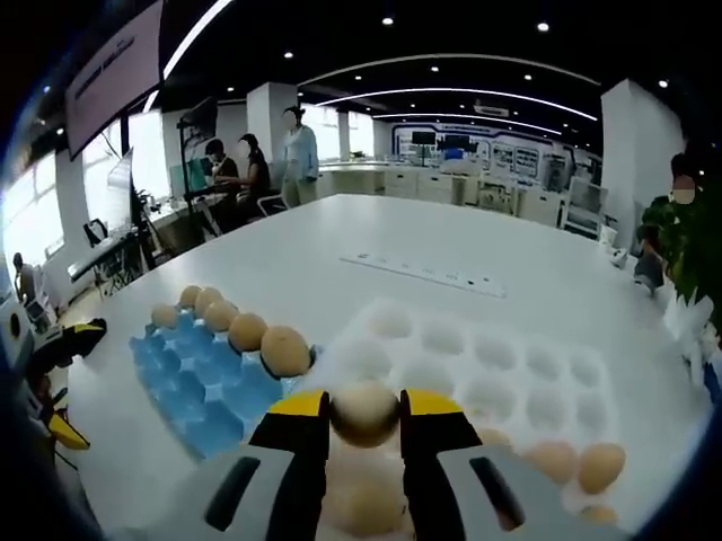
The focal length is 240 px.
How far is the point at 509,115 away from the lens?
168.38 inches

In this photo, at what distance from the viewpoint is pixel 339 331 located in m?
0.28

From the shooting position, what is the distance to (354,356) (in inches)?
7.85

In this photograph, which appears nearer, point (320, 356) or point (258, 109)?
point (320, 356)

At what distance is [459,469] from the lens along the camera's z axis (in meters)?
0.05

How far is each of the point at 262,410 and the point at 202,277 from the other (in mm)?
374

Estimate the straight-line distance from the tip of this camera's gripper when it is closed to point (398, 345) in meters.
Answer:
0.09

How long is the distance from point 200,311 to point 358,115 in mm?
7441

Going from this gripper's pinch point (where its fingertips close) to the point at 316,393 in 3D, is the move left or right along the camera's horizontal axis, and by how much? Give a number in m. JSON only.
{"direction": "left", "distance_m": 0.033}

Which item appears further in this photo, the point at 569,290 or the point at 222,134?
the point at 222,134

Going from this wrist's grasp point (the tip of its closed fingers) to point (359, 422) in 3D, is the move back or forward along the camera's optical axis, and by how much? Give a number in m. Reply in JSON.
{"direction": "back", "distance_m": 0.034}

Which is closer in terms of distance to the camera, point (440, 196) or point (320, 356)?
point (320, 356)

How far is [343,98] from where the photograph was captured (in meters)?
4.74

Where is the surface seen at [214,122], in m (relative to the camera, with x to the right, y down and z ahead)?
(-1.042, -1.098, 1.136)

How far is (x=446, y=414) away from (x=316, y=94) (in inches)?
251.17

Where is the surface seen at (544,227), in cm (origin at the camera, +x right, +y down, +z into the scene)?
(66.1, -19.5, 68.0)

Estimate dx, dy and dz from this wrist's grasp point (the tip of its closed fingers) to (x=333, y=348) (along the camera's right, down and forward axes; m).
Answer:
(-0.040, 0.007, 0.079)

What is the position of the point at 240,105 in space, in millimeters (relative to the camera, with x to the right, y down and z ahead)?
(-2649, -3737, 3549)

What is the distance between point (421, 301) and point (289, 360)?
202mm

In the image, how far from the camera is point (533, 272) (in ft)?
1.27

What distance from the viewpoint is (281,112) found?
11.247 feet

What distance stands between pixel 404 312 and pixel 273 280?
24.3 cm

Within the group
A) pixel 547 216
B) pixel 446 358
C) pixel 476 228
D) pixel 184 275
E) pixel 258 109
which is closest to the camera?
pixel 446 358

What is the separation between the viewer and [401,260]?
0.44 m

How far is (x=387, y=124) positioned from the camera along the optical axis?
20.367ft

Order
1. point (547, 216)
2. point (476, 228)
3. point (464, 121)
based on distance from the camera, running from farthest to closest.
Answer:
point (464, 121) → point (547, 216) → point (476, 228)

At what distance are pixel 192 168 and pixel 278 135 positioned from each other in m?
2.97
